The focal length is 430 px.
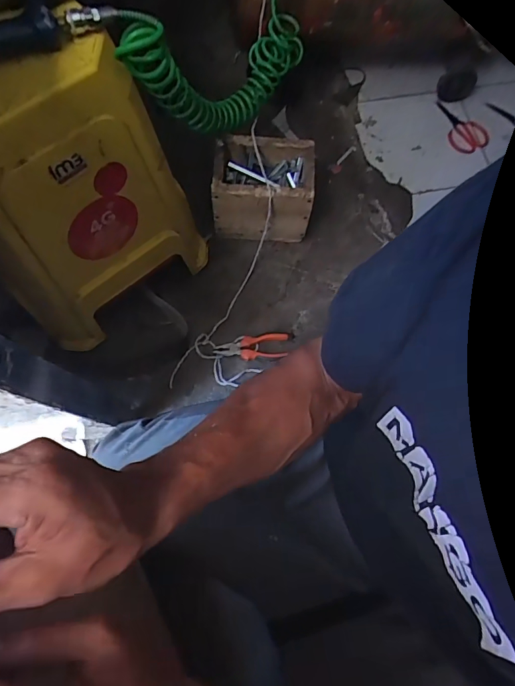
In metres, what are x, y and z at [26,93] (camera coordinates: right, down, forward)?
(-0.253, -0.274, 0.472)

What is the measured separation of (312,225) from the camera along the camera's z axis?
0.99 m

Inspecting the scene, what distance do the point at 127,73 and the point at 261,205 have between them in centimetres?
36.3

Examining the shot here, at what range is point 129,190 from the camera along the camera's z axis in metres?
0.66

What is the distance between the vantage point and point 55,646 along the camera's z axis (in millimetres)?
223

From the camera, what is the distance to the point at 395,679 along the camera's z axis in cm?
50.1

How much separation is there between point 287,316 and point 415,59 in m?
0.78

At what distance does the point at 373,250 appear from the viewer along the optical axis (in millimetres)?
987

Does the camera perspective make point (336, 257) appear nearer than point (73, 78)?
No

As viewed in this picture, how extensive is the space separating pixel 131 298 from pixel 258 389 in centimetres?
59.7

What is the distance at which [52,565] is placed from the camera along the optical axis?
8.40 inches

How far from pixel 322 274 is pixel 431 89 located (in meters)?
0.63

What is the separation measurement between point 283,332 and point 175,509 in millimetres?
663

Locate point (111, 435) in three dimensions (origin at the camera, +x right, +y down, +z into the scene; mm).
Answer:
(-207, 131, 612)

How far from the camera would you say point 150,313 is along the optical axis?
0.90m

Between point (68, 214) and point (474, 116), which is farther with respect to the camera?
point (474, 116)

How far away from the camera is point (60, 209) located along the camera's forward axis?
589 mm

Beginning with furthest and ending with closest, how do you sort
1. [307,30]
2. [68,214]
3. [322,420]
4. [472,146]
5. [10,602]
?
1. [472,146]
2. [307,30]
3. [68,214]
4. [322,420]
5. [10,602]

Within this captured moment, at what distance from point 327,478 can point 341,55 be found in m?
1.00

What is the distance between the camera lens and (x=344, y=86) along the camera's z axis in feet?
3.75

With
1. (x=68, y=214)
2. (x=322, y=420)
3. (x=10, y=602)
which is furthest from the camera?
(x=68, y=214)

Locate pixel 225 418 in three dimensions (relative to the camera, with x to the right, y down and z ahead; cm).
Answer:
(-2.6, 6.0, 34.2)

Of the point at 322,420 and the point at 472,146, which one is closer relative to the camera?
the point at 322,420
